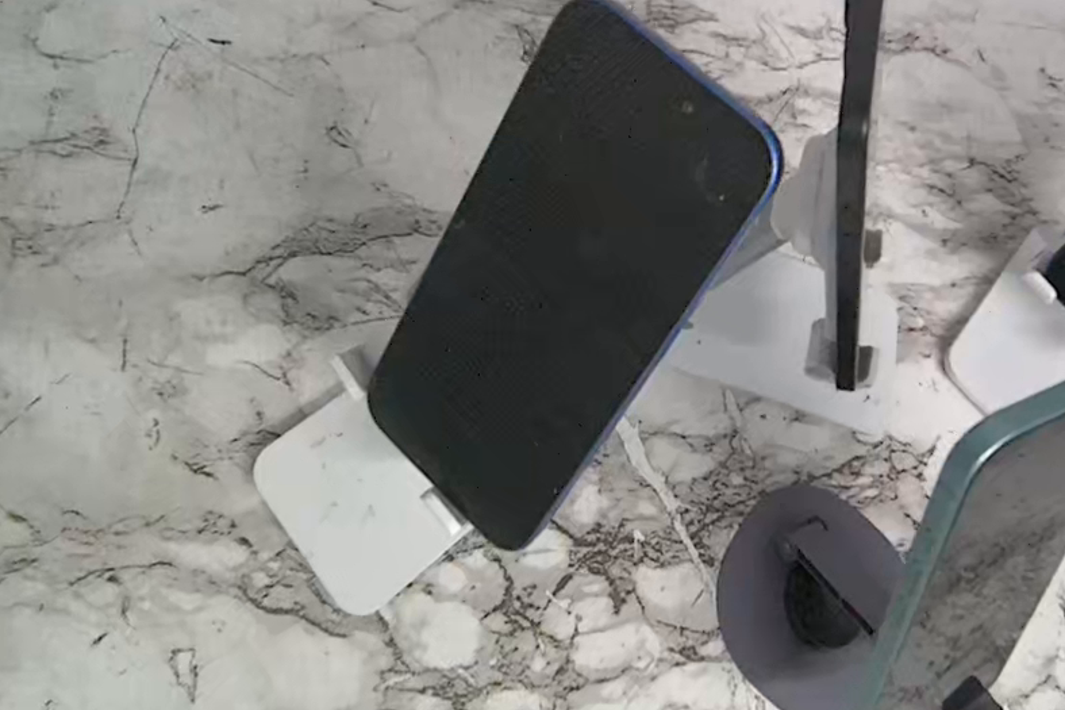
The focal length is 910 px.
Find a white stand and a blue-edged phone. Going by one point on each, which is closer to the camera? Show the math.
White stand: at (366, 515), depth ≈ 31.9 cm
Blue-edged phone: at (1033, 459), depth ≈ 22.6 cm
Comparison: 22.6 < 31.9
Closer: blue-edged phone
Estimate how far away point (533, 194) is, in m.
0.247
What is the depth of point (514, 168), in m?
0.248
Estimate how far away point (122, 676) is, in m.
0.286
